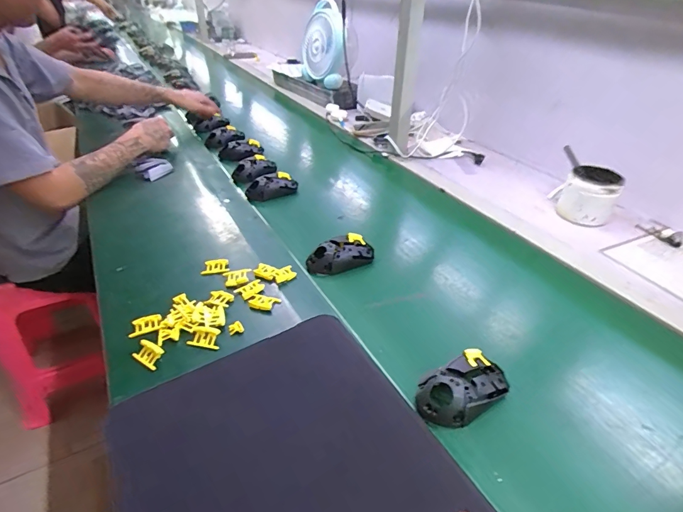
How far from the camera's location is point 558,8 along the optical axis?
89.8cm

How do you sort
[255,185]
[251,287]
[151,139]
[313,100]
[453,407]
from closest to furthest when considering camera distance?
[453,407], [251,287], [255,185], [151,139], [313,100]

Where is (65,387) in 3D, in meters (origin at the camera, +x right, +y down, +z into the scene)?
(-0.814, 0.389, 1.190)

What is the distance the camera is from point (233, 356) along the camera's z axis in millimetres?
526

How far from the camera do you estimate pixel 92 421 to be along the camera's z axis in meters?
1.209

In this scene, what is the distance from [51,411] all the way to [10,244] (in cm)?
60.0

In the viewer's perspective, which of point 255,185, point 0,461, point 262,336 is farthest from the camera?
point 0,461

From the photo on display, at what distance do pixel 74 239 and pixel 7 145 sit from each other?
0.909 feet

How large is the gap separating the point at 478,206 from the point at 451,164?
0.233m

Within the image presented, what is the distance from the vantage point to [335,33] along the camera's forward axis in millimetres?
1327

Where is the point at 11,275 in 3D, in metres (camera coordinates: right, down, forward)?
(-0.796, 0.046, 0.972)

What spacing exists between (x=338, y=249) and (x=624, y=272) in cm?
48.7

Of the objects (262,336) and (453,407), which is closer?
(453,407)

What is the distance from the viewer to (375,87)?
1.336 meters

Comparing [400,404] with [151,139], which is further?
[151,139]

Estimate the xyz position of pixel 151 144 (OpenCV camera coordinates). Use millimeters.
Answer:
(-461, -270, 975)

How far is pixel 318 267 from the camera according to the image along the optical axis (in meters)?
0.671

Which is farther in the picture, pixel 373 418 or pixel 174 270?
pixel 174 270

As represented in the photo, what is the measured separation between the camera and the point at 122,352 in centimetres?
53.0

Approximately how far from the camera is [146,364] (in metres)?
0.519

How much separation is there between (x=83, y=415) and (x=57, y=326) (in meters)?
0.342

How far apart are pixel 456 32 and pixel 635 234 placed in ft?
2.603

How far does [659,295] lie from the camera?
63.7 cm
